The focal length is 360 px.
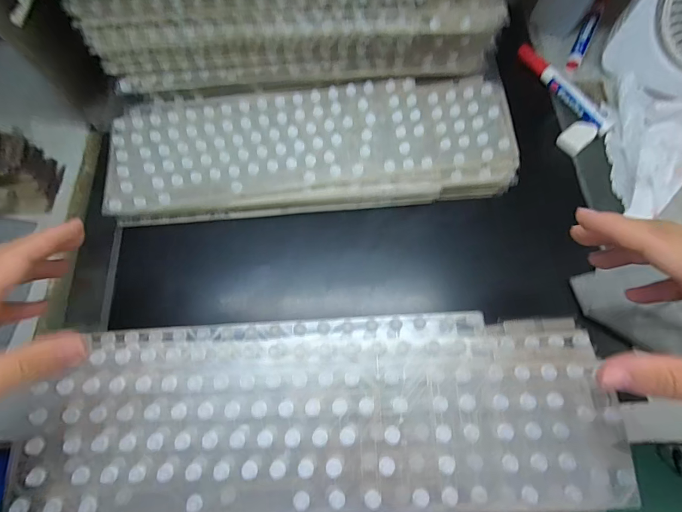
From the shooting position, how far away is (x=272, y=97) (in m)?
0.386

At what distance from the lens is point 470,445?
0.246m

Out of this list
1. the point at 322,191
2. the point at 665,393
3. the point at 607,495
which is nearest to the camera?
the point at 665,393

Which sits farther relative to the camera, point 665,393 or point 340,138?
point 340,138

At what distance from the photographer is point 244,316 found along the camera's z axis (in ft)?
1.125

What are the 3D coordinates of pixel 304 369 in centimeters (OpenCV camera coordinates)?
(-2.7, 8.3, 26.4)

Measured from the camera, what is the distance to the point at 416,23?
34.9 centimetres

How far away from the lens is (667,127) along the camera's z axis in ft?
1.274

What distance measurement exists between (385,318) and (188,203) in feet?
0.737

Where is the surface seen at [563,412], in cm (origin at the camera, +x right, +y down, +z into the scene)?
(15.5, 10.9, 25.1)

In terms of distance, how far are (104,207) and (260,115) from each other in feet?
0.588

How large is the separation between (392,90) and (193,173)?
0.225 metres

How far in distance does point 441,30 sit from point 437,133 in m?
0.096

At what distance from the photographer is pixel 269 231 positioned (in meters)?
0.374

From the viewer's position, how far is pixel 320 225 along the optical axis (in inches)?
14.61

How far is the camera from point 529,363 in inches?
10.37

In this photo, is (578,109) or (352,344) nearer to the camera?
(352,344)

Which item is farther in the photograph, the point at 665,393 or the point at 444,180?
the point at 444,180

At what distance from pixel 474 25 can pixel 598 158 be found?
198mm

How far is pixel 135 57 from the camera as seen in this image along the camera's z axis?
1.245ft

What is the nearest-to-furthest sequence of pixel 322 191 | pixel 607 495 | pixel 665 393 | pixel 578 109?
1. pixel 665 393
2. pixel 607 495
3. pixel 322 191
4. pixel 578 109

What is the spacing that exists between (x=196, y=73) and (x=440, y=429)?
0.421m

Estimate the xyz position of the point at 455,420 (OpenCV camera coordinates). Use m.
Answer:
(0.079, 0.114, 0.250)
